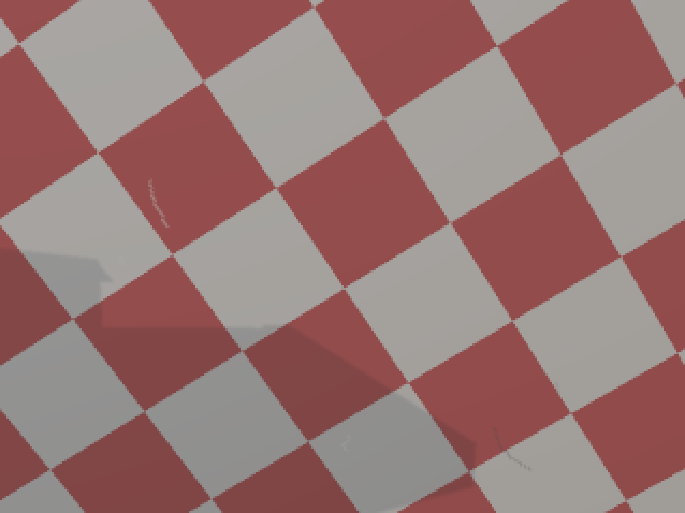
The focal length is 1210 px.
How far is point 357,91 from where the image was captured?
13.8 centimetres

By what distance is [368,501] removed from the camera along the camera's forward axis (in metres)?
0.15

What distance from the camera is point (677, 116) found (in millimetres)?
140

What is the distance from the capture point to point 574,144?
0.14m

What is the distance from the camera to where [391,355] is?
148 millimetres
